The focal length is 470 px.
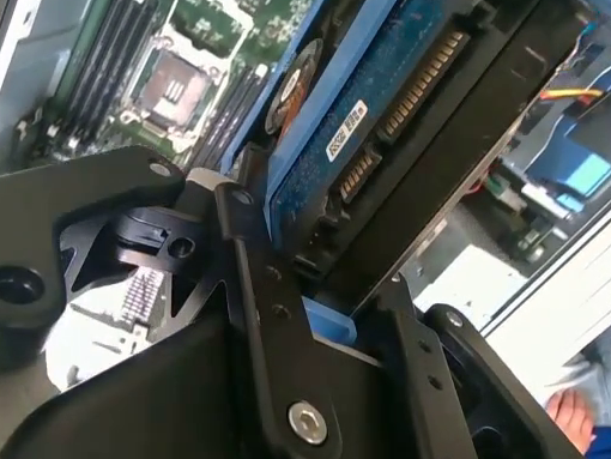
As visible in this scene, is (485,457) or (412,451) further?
(485,457)

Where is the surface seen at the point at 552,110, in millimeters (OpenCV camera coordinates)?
(176, -85, 342)

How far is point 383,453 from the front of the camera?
0.077 m

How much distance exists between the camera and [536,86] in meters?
0.088

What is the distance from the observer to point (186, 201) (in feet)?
0.352

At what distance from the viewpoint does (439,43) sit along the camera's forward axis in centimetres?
9.1

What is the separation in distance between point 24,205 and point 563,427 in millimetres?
1056

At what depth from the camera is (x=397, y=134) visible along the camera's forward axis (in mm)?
96

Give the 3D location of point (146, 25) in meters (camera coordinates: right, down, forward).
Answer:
(-0.138, -0.178, 0.398)

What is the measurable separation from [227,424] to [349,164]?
0.191 ft

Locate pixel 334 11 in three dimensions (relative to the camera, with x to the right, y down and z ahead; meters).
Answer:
(0.010, -0.075, 0.160)

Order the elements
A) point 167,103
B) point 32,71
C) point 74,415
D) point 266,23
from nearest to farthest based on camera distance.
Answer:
point 74,415 < point 32,71 < point 266,23 < point 167,103

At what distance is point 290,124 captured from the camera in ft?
0.475

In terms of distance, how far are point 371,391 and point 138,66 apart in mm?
407

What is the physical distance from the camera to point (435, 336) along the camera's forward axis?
4.02 inches

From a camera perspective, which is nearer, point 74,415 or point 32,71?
point 74,415

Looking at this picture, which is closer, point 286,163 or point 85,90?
point 286,163

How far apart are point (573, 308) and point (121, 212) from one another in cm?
40.7

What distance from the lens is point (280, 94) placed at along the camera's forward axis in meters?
0.171

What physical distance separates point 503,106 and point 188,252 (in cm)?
7.1

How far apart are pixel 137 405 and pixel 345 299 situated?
0.190 ft

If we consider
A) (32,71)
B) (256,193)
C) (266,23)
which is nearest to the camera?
(256,193)

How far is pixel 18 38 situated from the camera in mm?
291
